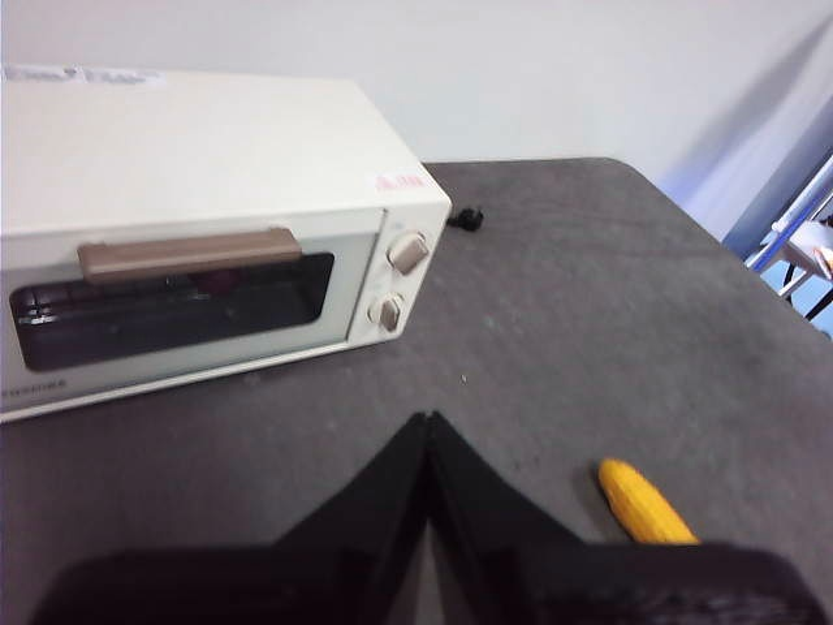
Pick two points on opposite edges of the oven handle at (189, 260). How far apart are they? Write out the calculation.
Physical size ≈ 2.4 cm
Opposite edges: (188, 239), (191, 273)
Size in the image = √((191 - 188)² + (273 - 239)²) = 34 px
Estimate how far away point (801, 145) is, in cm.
151.7
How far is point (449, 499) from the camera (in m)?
0.092
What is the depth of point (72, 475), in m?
0.452
